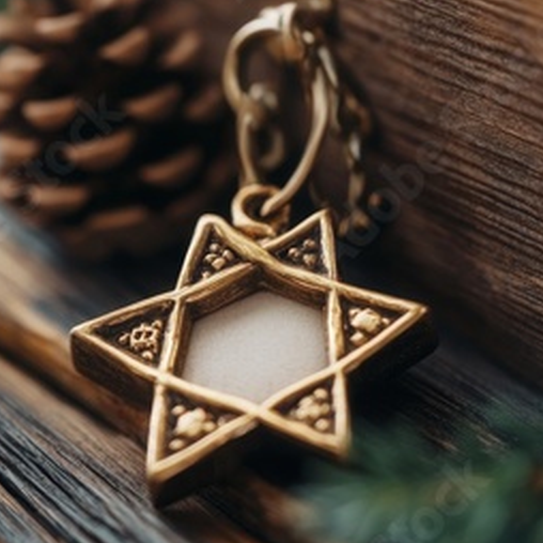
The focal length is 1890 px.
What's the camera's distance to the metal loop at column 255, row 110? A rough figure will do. Approx. 23 cm
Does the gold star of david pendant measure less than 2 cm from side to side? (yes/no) No
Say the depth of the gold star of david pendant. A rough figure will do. Approx. 21 cm
